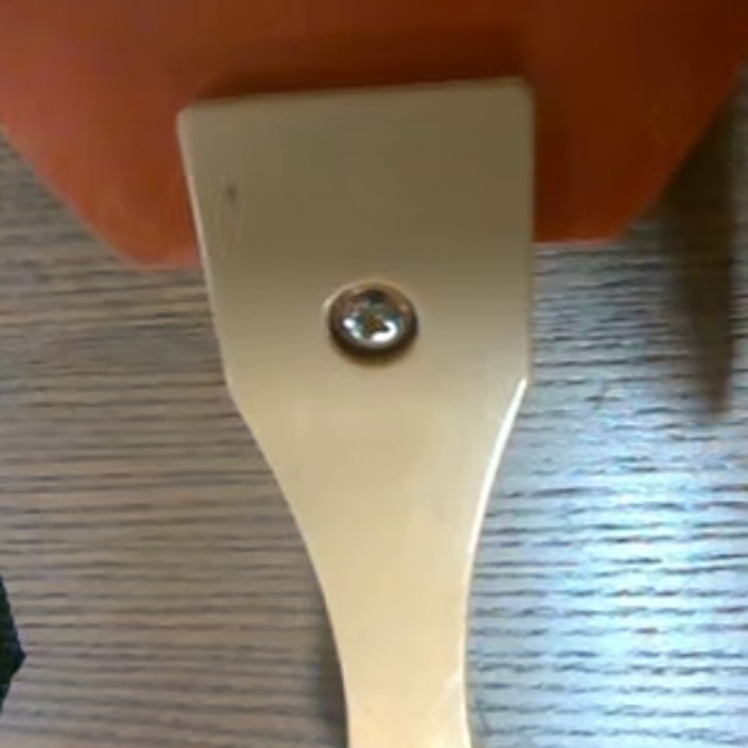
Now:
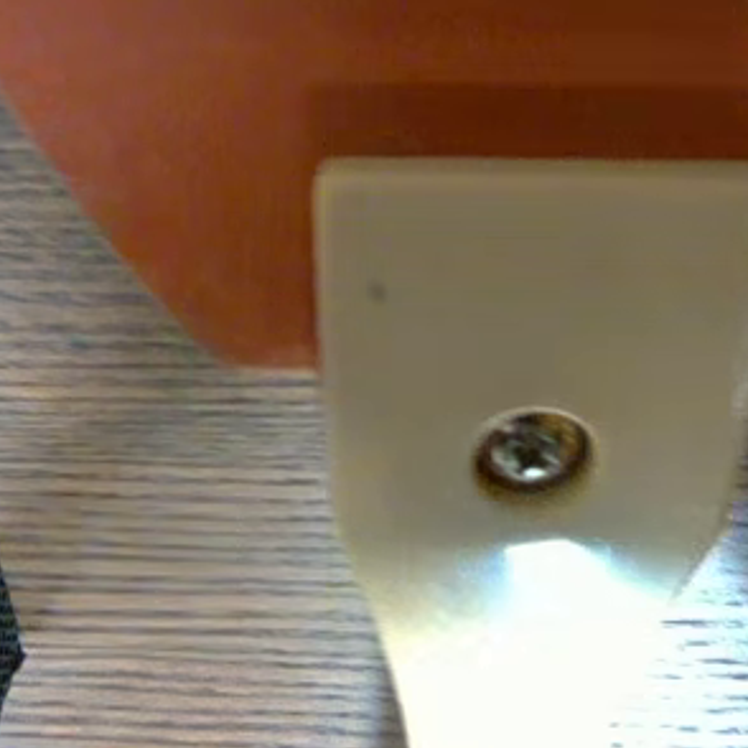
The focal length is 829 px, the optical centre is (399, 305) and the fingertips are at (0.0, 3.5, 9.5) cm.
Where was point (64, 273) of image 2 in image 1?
[26, 219]
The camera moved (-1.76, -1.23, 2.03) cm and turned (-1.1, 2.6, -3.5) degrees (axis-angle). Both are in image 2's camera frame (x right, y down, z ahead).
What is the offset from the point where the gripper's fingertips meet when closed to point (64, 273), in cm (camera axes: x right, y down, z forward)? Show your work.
Match in image 1: (26, 219)
Lens distortion: small
With the camera's turn undone = (26, 219) rotated by (1.1, -2.6, 3.5) degrees = (-15, 176)
Shift in y = 176 - 273 = -97 px
Pixels from centre = 176 - 305 = -129 px
Depth = (focal length · move down - pixels from centre · move ahead) / shift = (829 · (-1.23) - (-129) · 2.03) / (-97) = (-1019.67 - (-261.87)) / (-97) = -757.8 / (-97) = 7.8 cm
Right of the camera = (x - centre x) · depth / focal length = (64 - 399) · 7.8 / 829 = -3.2 cm
Down from the camera = (y - centre y) · depth / focal length = (273 - 305) · 7.8 / 829 = -0.3 cm
From the fingertips = (right, down, depth) - fingertips = (-3.2, -0.3, 7.8) - (0.0, 3.5, 9.5) = (-3.2, -3.8, -1.7) cm
Between the fingers? no
